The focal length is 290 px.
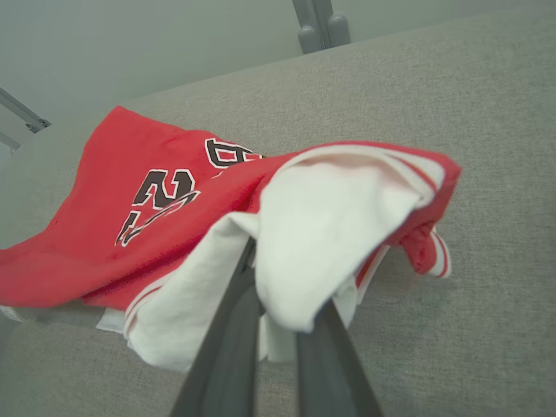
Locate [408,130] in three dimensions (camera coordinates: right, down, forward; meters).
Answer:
(0.101, -0.061, 0.225)

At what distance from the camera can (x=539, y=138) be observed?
19.0cm

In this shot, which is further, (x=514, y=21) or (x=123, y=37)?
(x=123, y=37)

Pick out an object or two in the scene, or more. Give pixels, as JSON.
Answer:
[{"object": "garment", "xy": [335, 214]}]

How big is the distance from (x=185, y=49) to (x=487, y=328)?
760mm

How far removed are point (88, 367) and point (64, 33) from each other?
813mm

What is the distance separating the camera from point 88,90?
820 mm

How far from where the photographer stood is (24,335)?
265 millimetres

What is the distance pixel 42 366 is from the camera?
0.24m

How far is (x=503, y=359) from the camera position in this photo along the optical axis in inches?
5.64

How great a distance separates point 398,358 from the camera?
158 mm

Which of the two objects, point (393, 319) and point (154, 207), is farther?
point (154, 207)

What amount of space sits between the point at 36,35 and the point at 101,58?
0.547 feet

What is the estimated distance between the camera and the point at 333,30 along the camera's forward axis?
603 millimetres

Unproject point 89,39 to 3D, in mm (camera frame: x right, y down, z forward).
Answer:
(-469, -422, 669)

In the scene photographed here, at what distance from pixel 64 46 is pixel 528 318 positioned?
1001 mm

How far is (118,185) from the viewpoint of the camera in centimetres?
29.7

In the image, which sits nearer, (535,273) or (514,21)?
(535,273)
